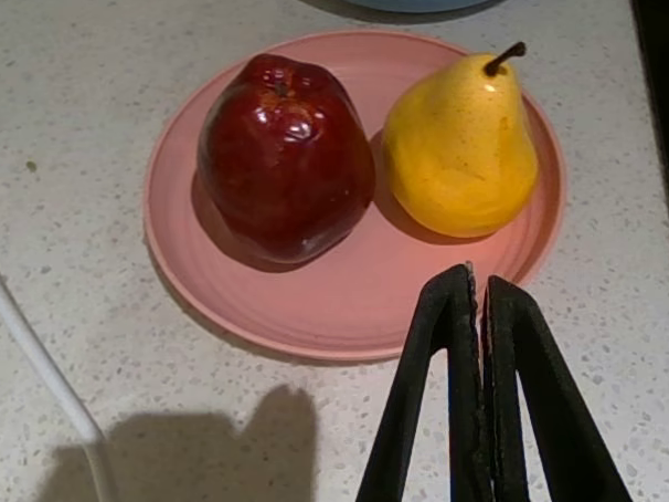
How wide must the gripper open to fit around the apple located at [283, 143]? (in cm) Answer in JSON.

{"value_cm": 6.5}

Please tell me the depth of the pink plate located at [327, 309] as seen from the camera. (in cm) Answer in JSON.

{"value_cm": 31.5}

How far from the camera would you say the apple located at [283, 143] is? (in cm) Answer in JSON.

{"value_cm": 26.6}

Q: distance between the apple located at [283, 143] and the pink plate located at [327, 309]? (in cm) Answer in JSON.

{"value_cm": 7.8}

